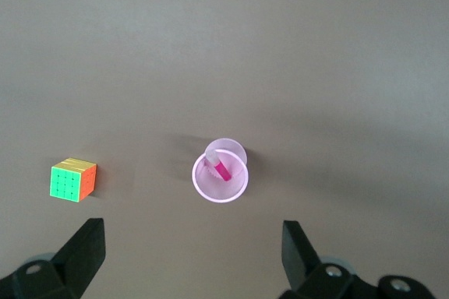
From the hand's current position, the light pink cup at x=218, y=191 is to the right.
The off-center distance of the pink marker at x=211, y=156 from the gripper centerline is 0.008 m to the right.
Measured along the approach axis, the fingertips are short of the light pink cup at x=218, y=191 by 0.357 m.
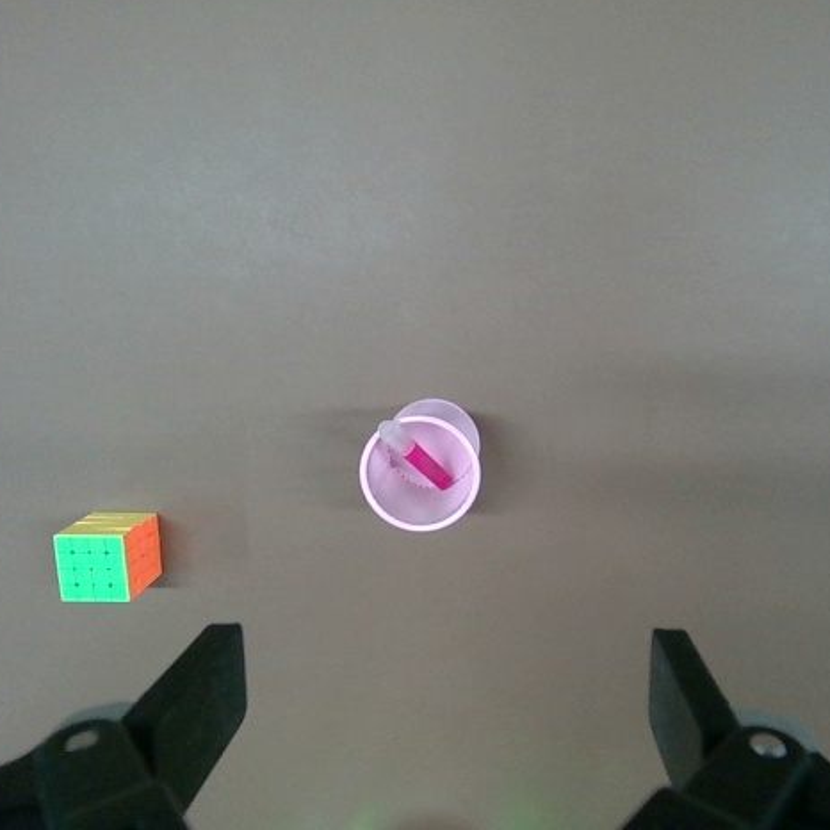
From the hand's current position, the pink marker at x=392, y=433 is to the left.
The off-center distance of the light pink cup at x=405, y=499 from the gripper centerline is 0.061 m to the left.
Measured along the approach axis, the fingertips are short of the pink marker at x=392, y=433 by 0.358 m.
